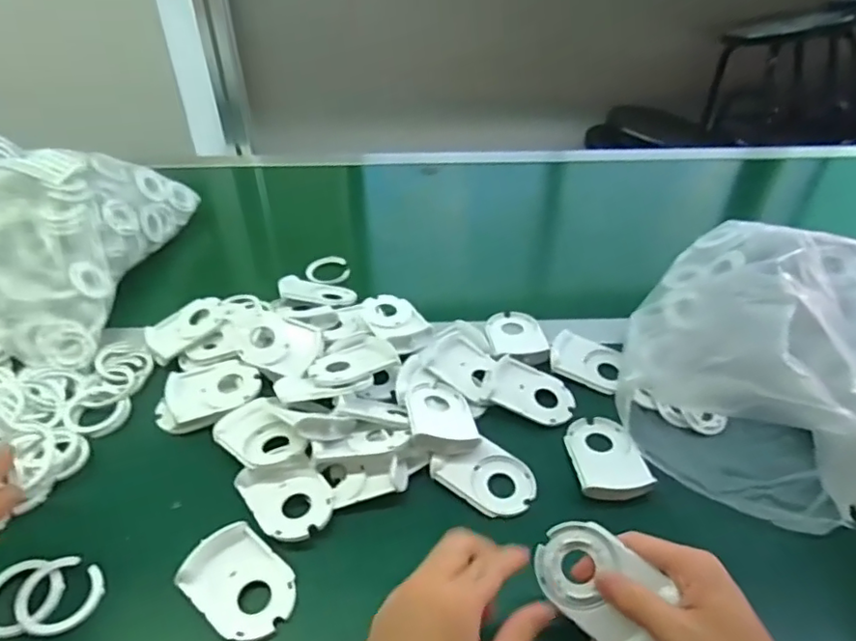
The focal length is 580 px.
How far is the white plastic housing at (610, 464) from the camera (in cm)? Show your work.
Edges: (578, 419), (628, 500)
Physical span: about 7.9 cm
Span in pixels = sqrt((628 - 578)^2 + (500 - 419)^2) = 95 px
Depth = focal length * physical span / span in pixels = 580 * 7.9 / 95 = 48.2 cm
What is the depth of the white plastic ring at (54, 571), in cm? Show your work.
Edges: (16, 595), (103, 595)
Physical span: about 6.1 cm
Span in pixels = 103 - 16 = 87 px
Depth = focal length * physical span / span in pixels = 580 * 6.1 / 87 = 40.7 cm
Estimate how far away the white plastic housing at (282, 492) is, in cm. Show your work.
Edges: (260, 466), (305, 539)
Physical span: about 6.7 cm
Span in pixels = sqrt((305 - 260)^2 + (539 - 466)^2) = 86 px
Depth = focal length * physical span / span in pixels = 580 * 6.7 / 86 = 45.2 cm
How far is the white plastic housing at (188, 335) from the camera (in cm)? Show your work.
Edges: (149, 350), (223, 307)
Physical span: about 8.9 cm
Span in pixels = sqrt((223 - 149)^2 + (350 - 307)^2) = 86 px
Depth = focal length * physical span / span in pixels = 580 * 8.9 / 86 = 60.0 cm
